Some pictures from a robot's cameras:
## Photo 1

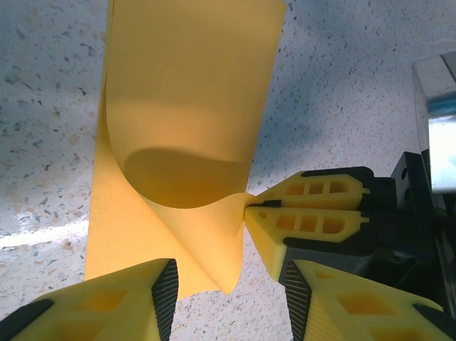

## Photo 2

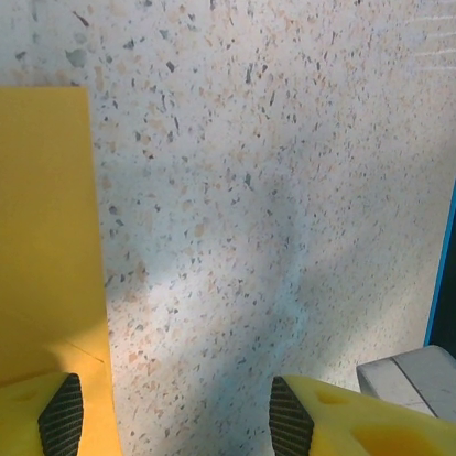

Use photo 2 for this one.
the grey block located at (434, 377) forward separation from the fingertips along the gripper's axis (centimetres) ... 1.3
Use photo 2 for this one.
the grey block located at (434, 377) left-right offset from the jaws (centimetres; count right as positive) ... +6.5
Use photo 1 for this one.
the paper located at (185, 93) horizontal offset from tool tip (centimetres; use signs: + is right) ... -2.3
